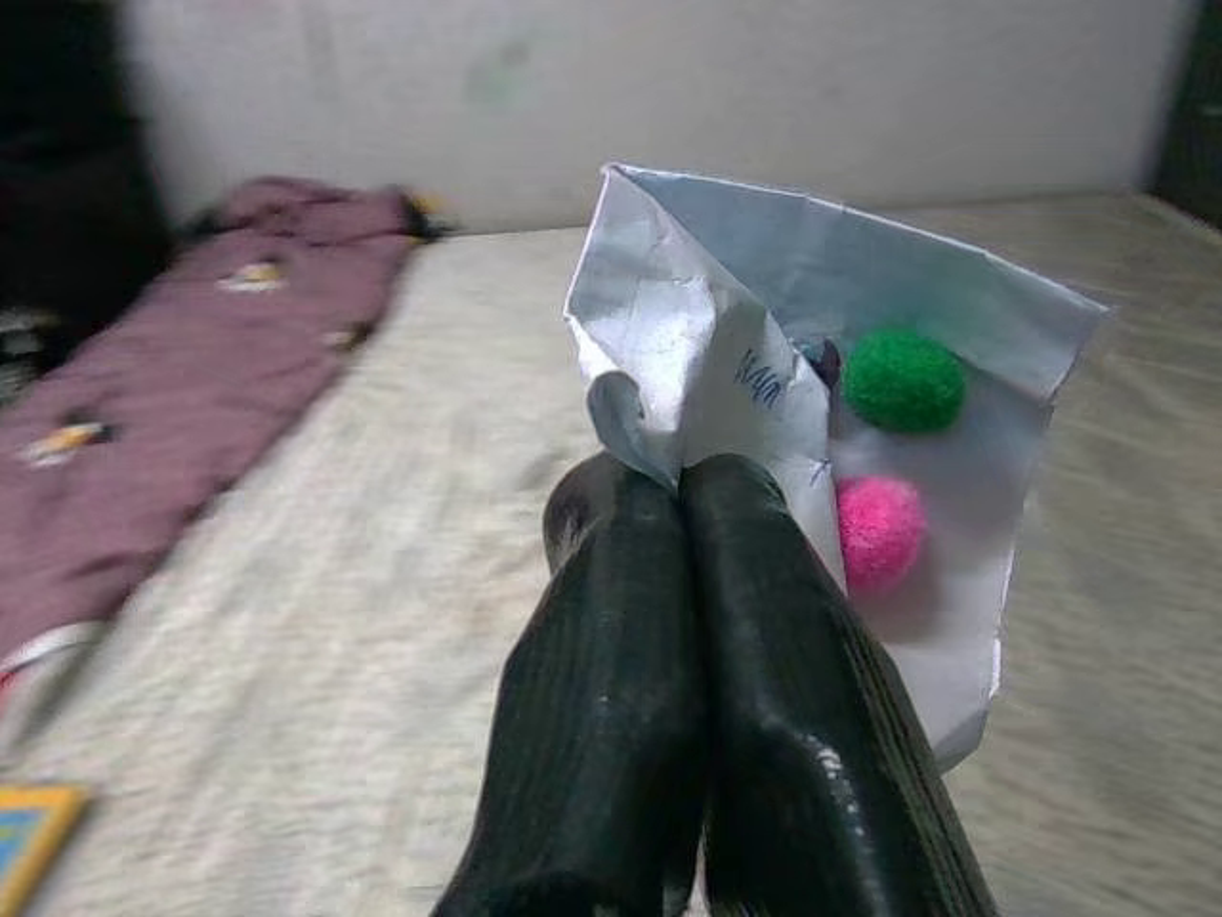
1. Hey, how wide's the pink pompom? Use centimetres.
1.5
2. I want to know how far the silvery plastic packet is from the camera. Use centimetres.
11.1
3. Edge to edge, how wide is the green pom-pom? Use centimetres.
2.1
